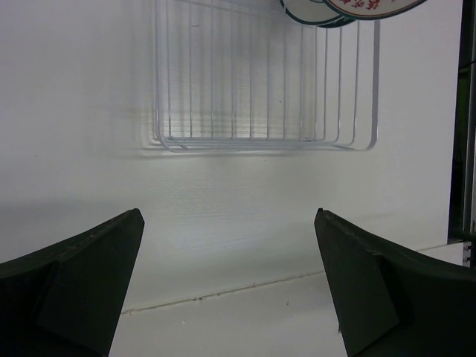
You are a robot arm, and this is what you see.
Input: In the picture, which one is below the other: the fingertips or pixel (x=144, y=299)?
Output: pixel (x=144, y=299)
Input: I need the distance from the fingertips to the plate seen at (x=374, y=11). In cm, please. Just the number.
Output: 31.4
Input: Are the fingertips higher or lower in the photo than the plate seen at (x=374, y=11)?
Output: lower
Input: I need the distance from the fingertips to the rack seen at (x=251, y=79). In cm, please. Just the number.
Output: 35.2
